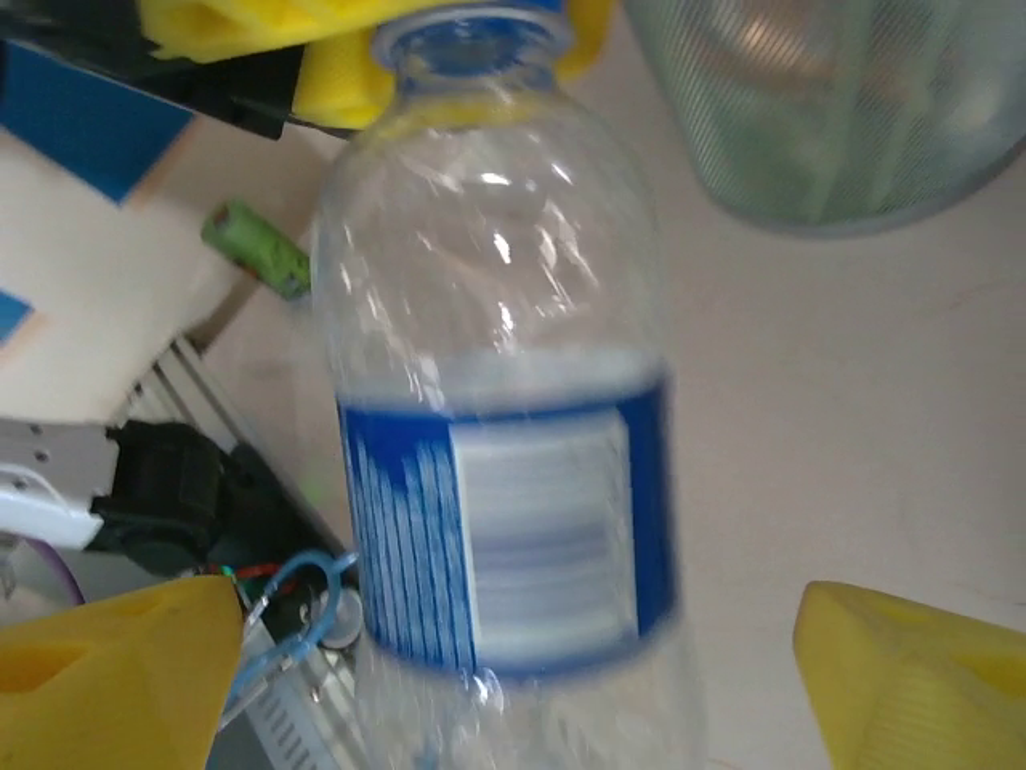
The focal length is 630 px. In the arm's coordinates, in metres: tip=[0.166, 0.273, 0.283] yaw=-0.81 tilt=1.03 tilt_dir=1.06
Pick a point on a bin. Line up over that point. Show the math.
Bin: pixel (818, 113)
Where the gripper would land: (519, 610)
Gap right in the picture ≈ 0.085 m
Gap up in the picture ≈ 0.249 m
Picture right, in the arm's axes = (cos(yaw), sin(yaw)) = (cos(-0.81), sin(-0.81)) = (0.689, -0.724)
Picture up, in the arm's axes = (-sin(yaw), cos(yaw)) = (0.724, 0.689)
Move = gap right × picture right + gap up × picture up = 0.085 × (0.689, -0.724) + 0.249 × (0.724, 0.689) = (0.239, 0.110) m
Target = tip + move = (0.166, 0.273) + (0.239, 0.110) = (0.405, 0.383) m
Distance to move = √(0.239² + 0.110²) = 0.263 m
Lined up to begin with (within 0.02 m)? 0.263 ≥ 0.02, so no
